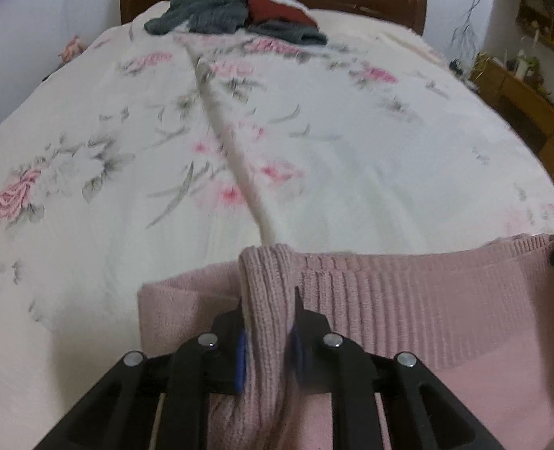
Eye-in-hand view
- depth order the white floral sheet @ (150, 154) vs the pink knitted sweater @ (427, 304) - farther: white floral sheet
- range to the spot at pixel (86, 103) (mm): 283
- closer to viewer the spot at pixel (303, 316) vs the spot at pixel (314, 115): spot at pixel (303, 316)
